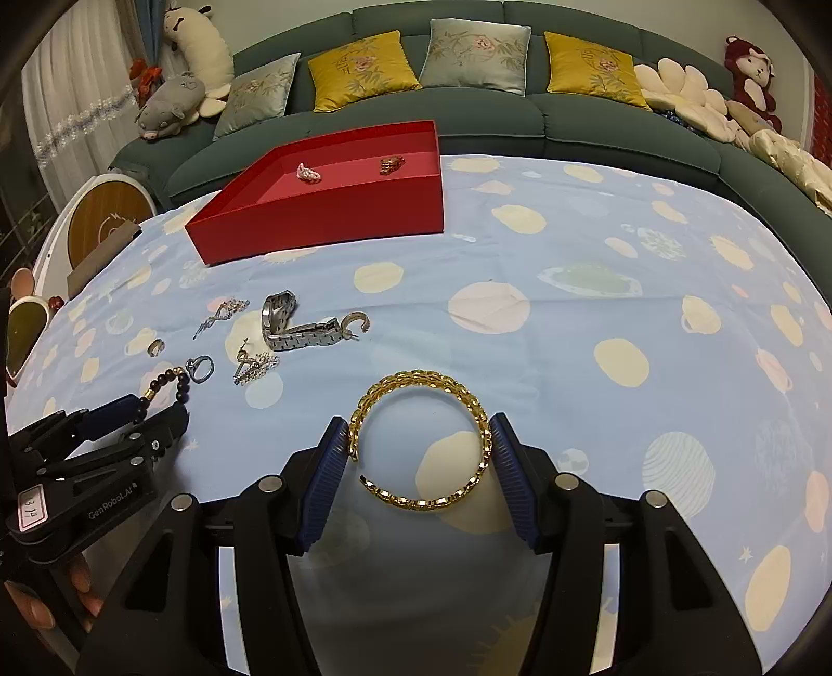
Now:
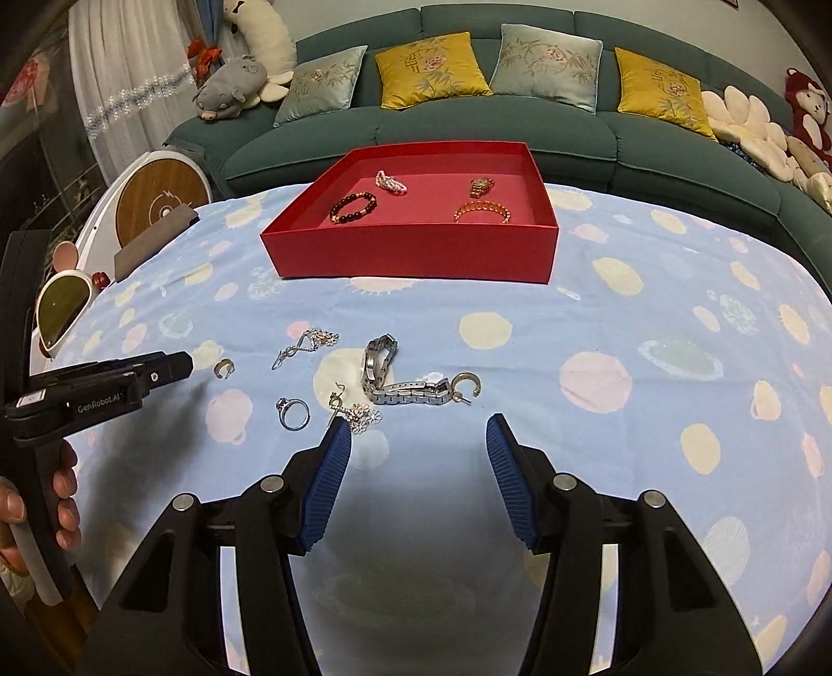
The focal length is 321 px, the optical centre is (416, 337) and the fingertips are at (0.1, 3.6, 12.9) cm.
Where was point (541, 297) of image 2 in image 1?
[436, 243]
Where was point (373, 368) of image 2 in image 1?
[269, 317]
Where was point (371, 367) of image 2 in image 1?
[267, 316]
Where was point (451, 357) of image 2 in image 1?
[344, 303]
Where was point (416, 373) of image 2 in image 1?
[312, 320]
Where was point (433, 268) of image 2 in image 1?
[335, 234]
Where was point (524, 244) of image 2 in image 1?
[411, 196]
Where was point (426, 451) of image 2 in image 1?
[316, 385]
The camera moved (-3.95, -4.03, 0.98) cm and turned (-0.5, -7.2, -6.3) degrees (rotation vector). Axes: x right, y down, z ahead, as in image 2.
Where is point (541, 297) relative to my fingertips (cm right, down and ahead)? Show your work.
In image 1: (436, 243)
Lens distortion: small
Corrected for the turn = (436, 243) rotated by (0.5, 7.2, 6.3) degrees = (488, 243)
Disparity in y = 243 - 297 = -54 px
Pixels from centre = 243 - 337 = -94 px
Depth = (focal length · move down - pixels from centre · move ahead) / disparity = (321 · (-4.03) - (-94) · 0.98) / (-54) = (-1293.63 - (-92.12)) / (-54) = -1201.51 / (-54) = 22.3 cm
Right of the camera ≈ 9.2 cm
Down from the camera ≈ -2.9 cm
Offset = (right, down, depth) - fingertips = (9.2, -2.9, 22.3) - (0.1, 3.6, 12.9) = (9.1, -6.5, 9.4) cm
Is that point where the fingertips would close? no
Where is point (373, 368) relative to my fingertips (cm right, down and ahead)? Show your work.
In image 1: (269, 317)
Lens distortion: small
Corrected for the turn = (269, 317) rotated by (0.5, 7.2, 6.3) degrees = (318, 302)
Disparity in y = 302 - 368 = -66 px
Pixels from centre = 302 - 337 = -35 px
Depth = (focal length · move down - pixels from centre · move ahead) / disparity = (321 · (-4.03) - (-35) · 0.98) / (-66) = (-1293.63 - (-34.3)) / (-66) = -1259.33 / (-66) = 19.1 cm
Right of the camera = (x - centre x) · depth / focal length = (373 - 416) · 19.1 / 321 = -2.6 cm
Down from the camera = (y - centre y) · depth / focal length = (368 - 337) · 19.1 / 321 = 1.8 cm
Offset = (right, down, depth) - fingertips = (-2.6, 1.8, 19.1) - (0.1, 3.6, 12.9) = (-2.7, -1.8, 6.2) cm
Is that point where the fingertips would close? no
